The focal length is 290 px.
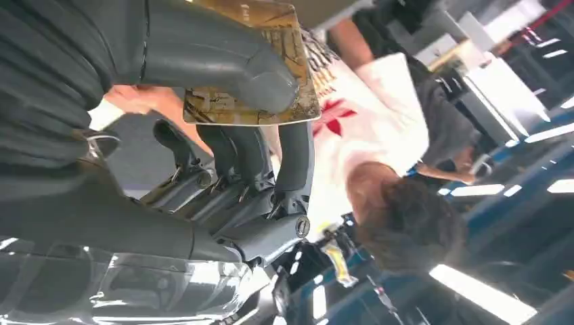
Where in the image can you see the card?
[254, 117]

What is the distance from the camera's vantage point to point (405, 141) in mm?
800
